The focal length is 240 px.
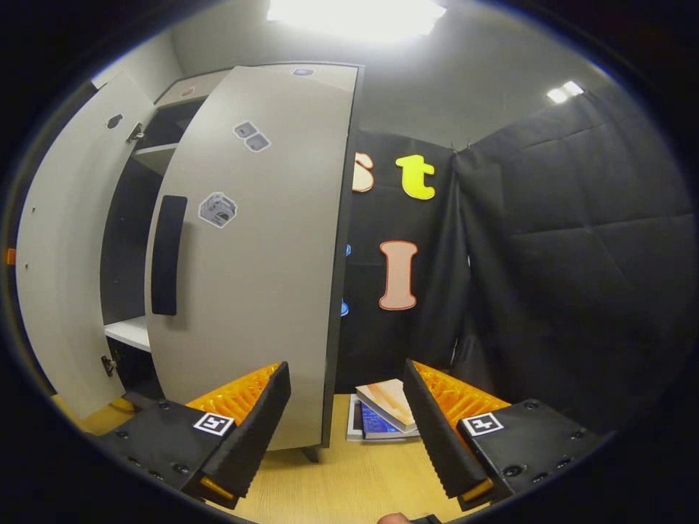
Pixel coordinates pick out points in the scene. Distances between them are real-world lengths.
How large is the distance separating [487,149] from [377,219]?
0.619m

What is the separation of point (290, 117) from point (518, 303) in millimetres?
850

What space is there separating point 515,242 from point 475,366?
1.980ft

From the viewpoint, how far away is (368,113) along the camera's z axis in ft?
3.129

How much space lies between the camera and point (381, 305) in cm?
92.1

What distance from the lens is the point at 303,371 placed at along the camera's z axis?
1.047 ft

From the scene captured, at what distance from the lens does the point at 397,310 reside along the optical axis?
0.937 m

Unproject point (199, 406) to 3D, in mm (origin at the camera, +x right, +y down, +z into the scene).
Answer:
(-70, 75, 70)

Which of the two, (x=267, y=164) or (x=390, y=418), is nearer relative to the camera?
(x=267, y=164)

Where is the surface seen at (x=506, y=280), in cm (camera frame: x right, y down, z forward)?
(55.6, 7.1, 68.6)

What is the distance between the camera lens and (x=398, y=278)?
94.3 cm

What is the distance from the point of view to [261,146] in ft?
0.957

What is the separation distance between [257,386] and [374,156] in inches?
42.10

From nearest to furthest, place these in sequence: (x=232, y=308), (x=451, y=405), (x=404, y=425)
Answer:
(x=451, y=405), (x=232, y=308), (x=404, y=425)

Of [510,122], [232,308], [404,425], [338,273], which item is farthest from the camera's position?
[510,122]

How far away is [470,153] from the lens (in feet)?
2.867

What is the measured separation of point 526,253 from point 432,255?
1.450 feet

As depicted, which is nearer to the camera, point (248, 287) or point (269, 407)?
point (269, 407)

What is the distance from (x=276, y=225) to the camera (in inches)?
11.98

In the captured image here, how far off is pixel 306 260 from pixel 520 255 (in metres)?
0.685

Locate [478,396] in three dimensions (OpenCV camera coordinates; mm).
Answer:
(65, 75, 84)

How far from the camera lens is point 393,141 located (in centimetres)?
98.2

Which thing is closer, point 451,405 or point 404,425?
point 451,405
